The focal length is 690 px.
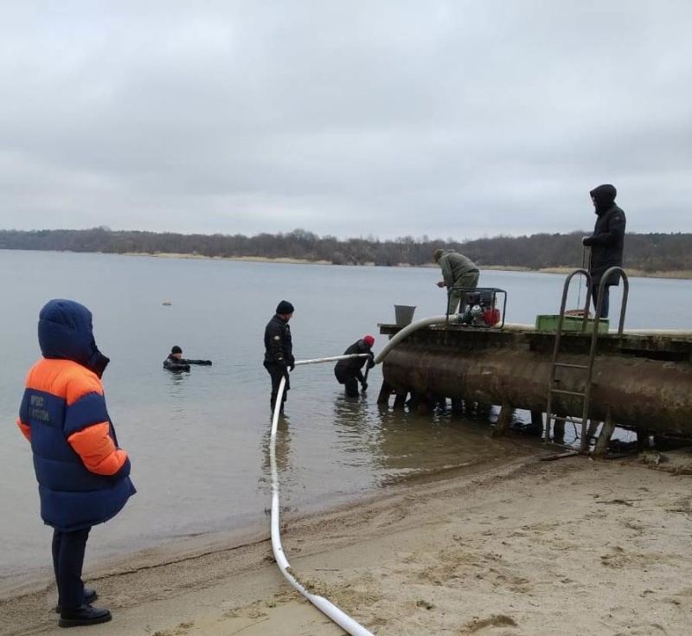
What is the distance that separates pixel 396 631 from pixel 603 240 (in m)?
7.67

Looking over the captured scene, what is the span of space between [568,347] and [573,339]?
0.18 meters

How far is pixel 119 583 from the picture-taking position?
18.3 ft

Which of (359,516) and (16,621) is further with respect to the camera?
(359,516)

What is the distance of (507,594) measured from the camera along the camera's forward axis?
448 centimetres

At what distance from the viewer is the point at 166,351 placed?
1016 inches

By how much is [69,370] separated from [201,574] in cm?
248

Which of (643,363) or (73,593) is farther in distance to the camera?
(643,363)

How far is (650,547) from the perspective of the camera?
538 centimetres

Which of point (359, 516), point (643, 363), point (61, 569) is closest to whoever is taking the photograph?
point (61, 569)

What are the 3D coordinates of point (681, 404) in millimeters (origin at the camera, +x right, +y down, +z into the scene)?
(4098, 1058, 8430)

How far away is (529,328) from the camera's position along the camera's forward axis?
1198 centimetres

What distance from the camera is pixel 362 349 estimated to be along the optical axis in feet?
49.1

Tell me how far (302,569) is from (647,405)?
5.43 m

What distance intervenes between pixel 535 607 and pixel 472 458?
19.9ft

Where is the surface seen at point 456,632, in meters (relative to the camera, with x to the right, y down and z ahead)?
(0.62, 1.78, 3.91)

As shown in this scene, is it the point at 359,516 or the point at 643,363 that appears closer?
the point at 359,516

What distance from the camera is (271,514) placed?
7.47m

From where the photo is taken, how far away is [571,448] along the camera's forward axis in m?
10.4

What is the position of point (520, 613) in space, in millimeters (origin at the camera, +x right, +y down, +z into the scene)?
(1038, 1762, 4105)

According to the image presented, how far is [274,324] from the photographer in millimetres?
12422

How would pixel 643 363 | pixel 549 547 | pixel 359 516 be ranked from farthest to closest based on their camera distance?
pixel 643 363
pixel 359 516
pixel 549 547

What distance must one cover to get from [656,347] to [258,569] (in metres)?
6.09
